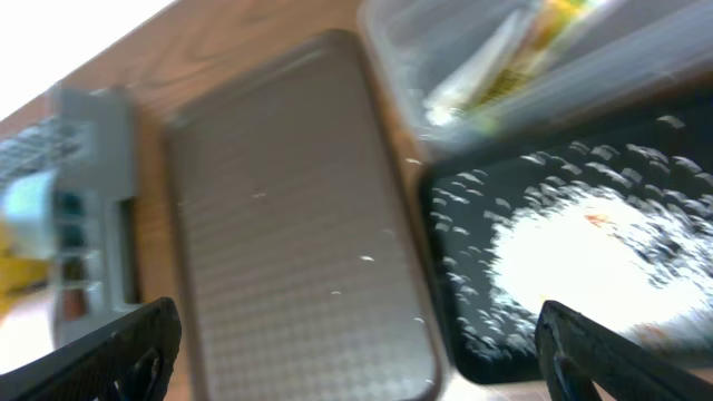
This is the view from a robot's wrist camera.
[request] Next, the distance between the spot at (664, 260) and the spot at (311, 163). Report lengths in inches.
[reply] It's about 12.8 inches.
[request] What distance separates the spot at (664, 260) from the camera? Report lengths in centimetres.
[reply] 27.5 centimetres, roughly.
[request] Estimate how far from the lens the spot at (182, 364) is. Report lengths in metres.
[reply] It's about 0.442 metres away.
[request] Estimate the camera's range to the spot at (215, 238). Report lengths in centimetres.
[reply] About 44.3 centimetres from the camera.
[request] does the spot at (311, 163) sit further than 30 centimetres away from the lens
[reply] Yep
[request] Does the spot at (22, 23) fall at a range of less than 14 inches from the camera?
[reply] Nope
